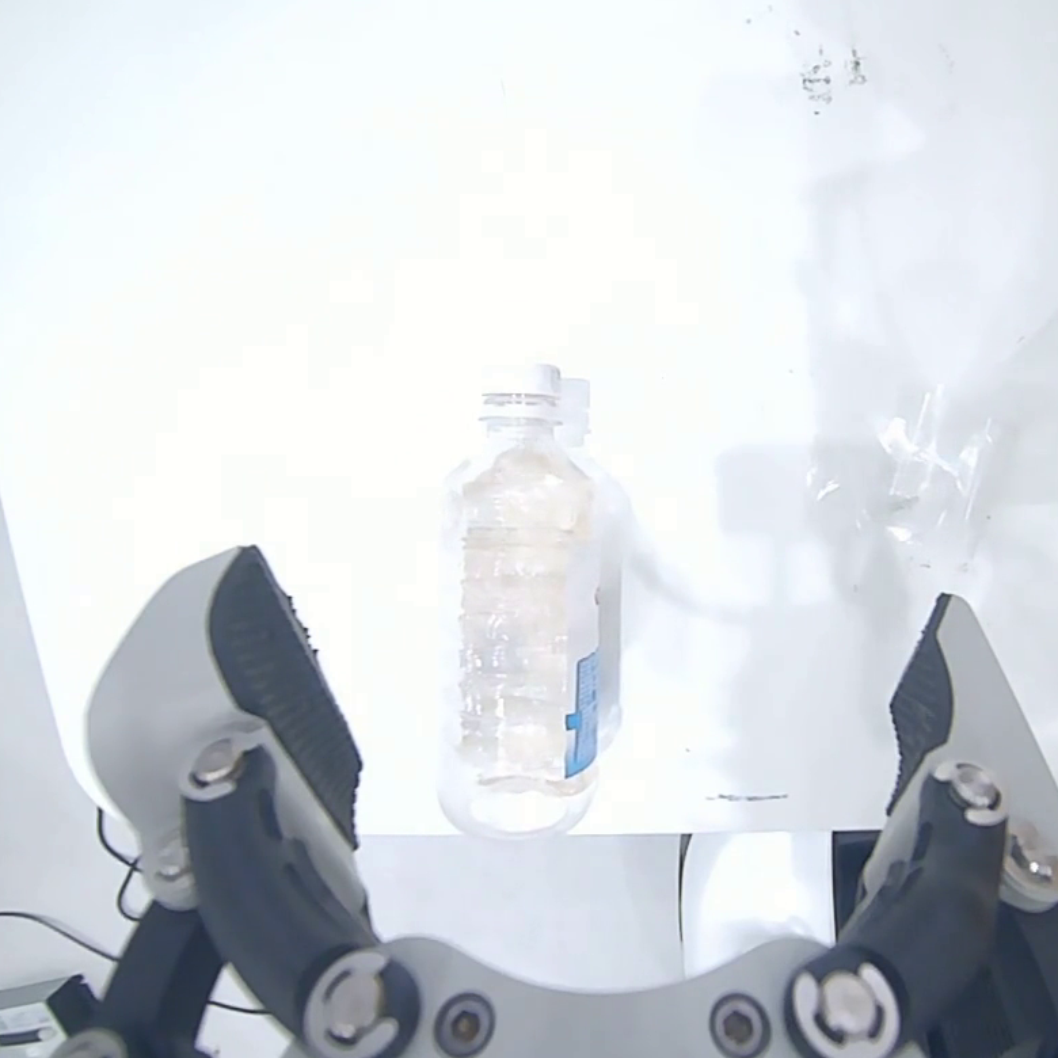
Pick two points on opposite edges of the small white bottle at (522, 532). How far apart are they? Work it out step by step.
Physical size ≈ 16.5 cm
Edge pixels: (518, 835), (525, 368)
Size in the image = √((525 - 518)² + (835 - 368)²) = 467 px
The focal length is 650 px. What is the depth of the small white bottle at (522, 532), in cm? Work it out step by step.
Depth = focal length × physical size / size in the image = 650 × 16.5 / 467 = 23.0 cm
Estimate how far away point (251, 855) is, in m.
0.074
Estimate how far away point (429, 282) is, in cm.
27.4
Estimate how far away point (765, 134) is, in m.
0.251
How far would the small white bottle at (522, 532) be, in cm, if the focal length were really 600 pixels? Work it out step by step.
Depth = focal length × physical size / size in the image = 600 × 16.5 / 467 = 21.2 cm
